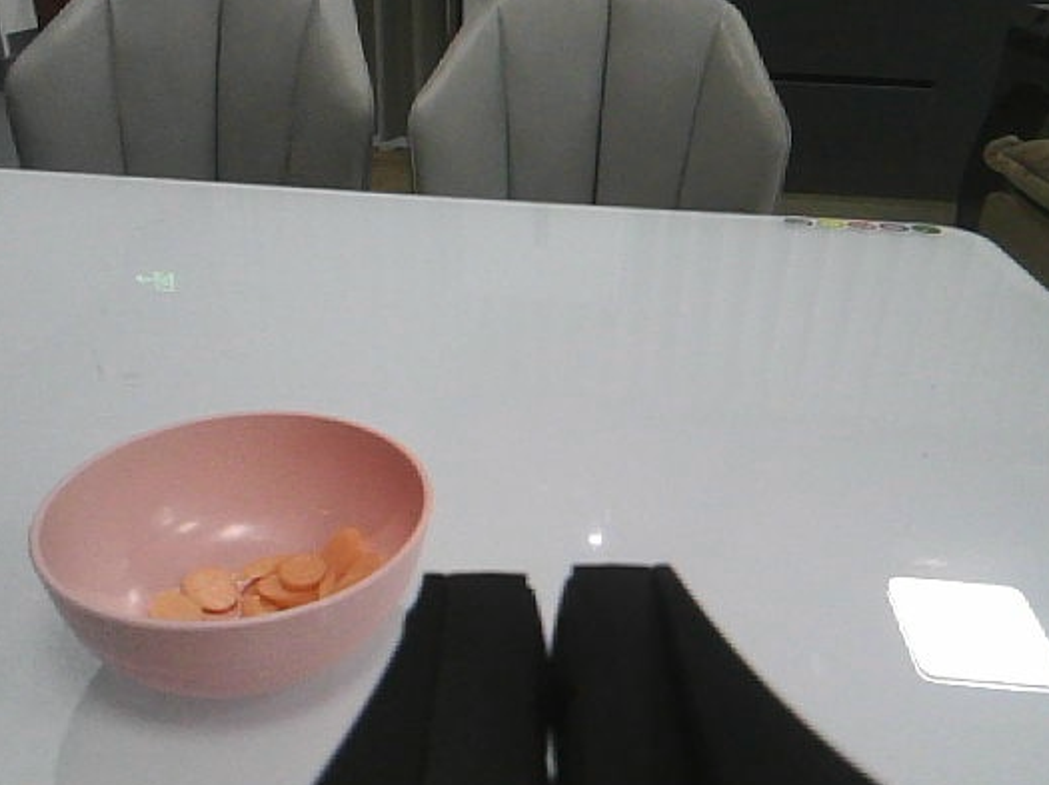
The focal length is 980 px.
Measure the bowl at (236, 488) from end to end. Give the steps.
Real span: about 12.3 cm
Endpoints: (30, 554), (418, 554)
Span in pixels = 418 - 30 = 388 px
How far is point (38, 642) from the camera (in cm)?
36.8
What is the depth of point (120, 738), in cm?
32.9
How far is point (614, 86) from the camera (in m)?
1.320
